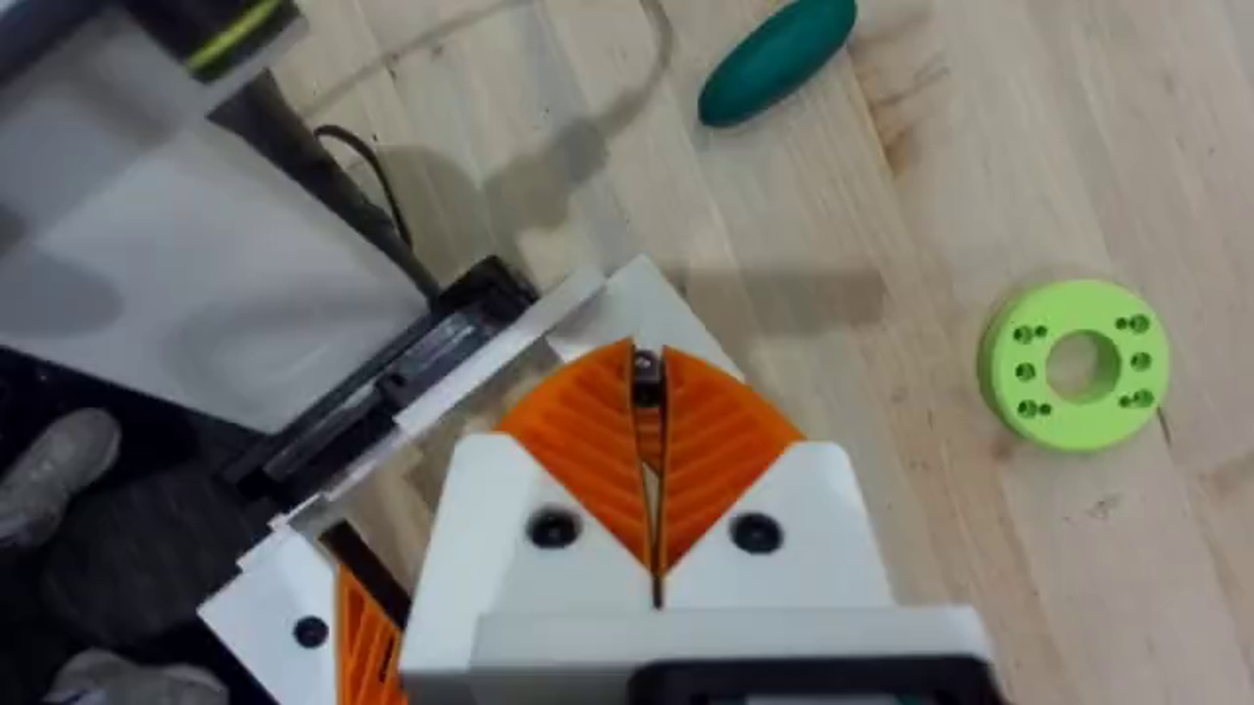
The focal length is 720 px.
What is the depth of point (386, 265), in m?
0.188
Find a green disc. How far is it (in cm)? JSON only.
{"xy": [1086, 420], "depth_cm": 36.9}
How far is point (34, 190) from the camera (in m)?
0.117
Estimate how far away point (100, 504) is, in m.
1.279
